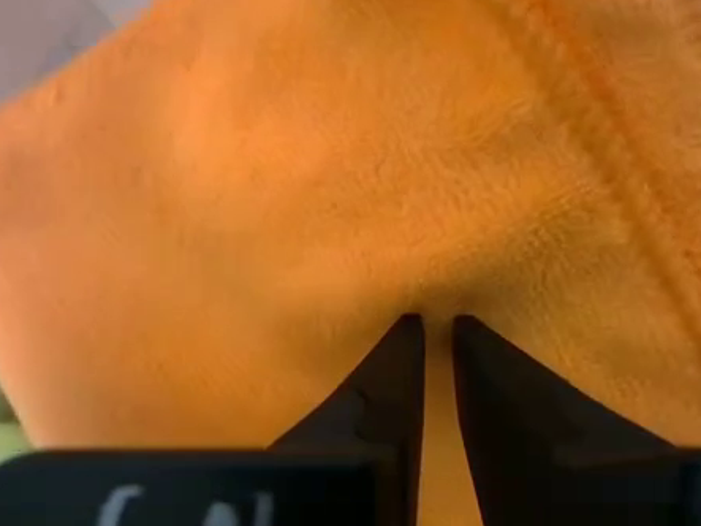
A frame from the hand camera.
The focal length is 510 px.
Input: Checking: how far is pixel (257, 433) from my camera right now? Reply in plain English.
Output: The depth of pixel (257, 433) is 12.8 cm.
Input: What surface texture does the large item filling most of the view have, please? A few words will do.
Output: Soft, fuzzy and fabric-like
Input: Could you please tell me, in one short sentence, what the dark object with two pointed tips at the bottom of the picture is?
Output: It appears to be the black gripper of the robot or hand-held device, with its two pointed fingers close together.
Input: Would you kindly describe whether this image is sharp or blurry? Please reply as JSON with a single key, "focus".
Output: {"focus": "blurry"}
